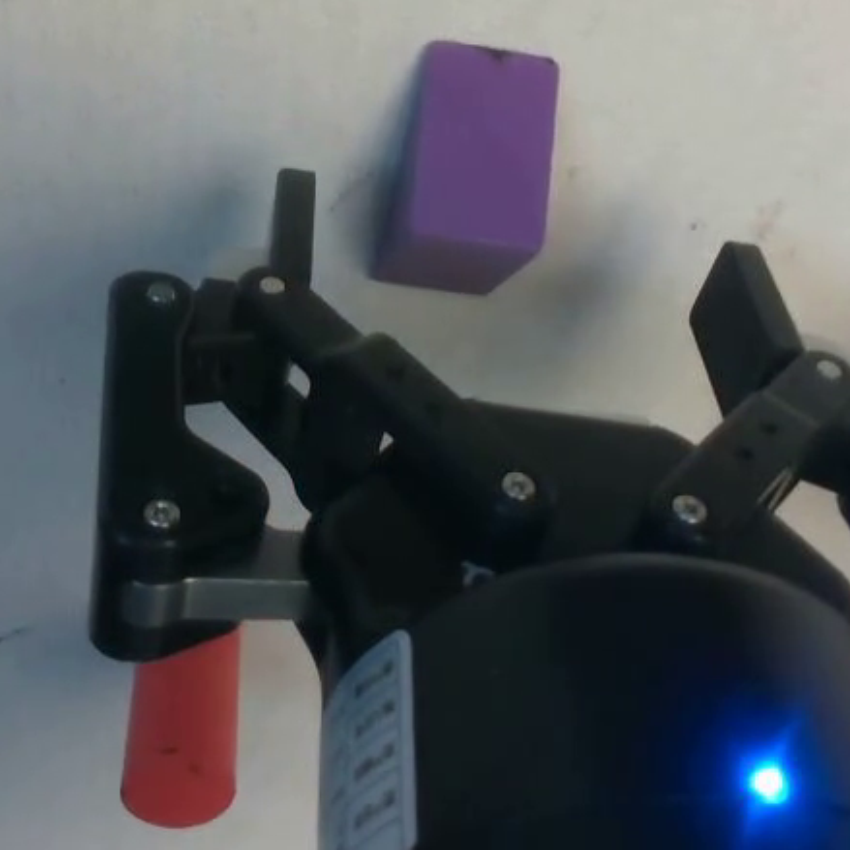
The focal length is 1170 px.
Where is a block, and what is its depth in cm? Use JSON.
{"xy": [471, 161], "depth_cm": 24.0}
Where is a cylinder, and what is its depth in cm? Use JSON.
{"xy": [186, 736], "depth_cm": 29.2}
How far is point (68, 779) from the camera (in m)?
0.384
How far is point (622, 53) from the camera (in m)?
0.248
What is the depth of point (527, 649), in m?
0.114
